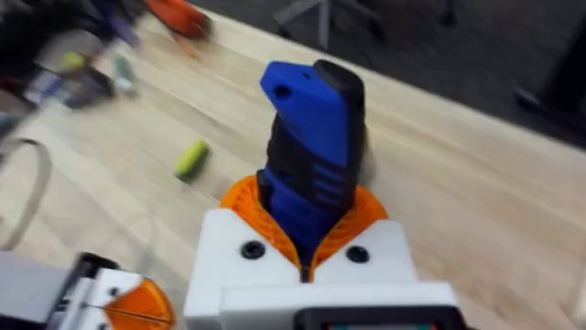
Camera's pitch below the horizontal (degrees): 58°
